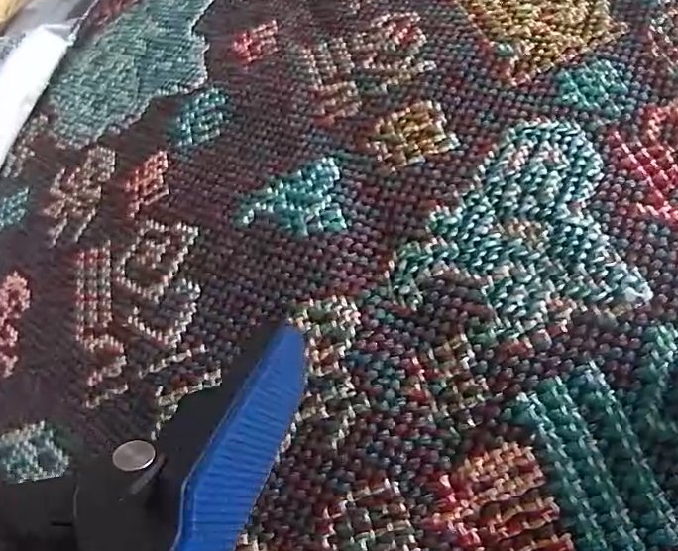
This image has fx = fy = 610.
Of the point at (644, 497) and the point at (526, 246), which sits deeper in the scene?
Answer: the point at (526, 246)
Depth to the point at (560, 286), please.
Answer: approx. 5.1 inches
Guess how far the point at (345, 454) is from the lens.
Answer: approx. 5.2 inches
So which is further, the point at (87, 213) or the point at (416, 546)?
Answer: the point at (87, 213)
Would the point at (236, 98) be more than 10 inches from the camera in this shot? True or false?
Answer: false
